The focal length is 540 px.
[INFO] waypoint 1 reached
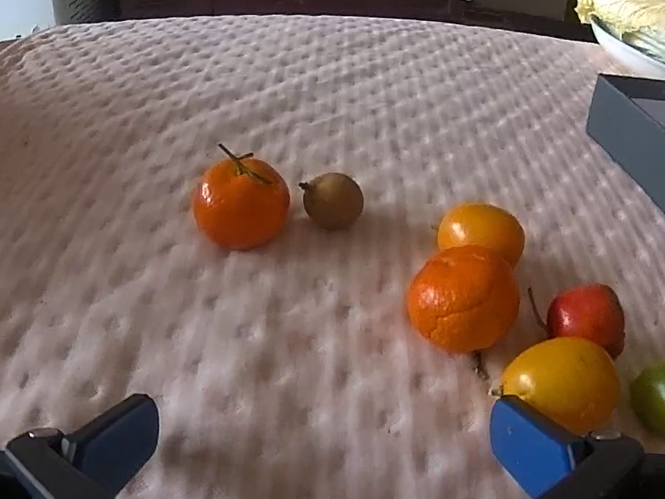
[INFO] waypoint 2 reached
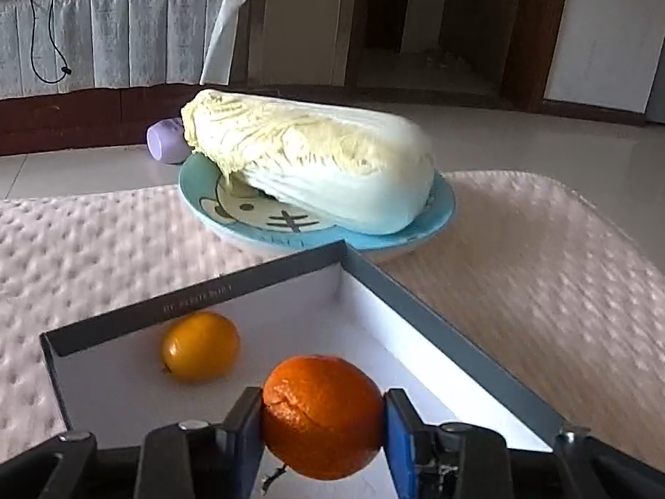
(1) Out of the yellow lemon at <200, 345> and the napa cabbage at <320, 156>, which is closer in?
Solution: yellow lemon
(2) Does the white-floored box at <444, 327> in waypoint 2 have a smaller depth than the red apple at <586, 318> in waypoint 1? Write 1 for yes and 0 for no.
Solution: 0
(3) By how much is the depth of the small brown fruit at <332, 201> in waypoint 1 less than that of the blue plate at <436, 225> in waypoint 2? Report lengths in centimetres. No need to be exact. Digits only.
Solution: 14
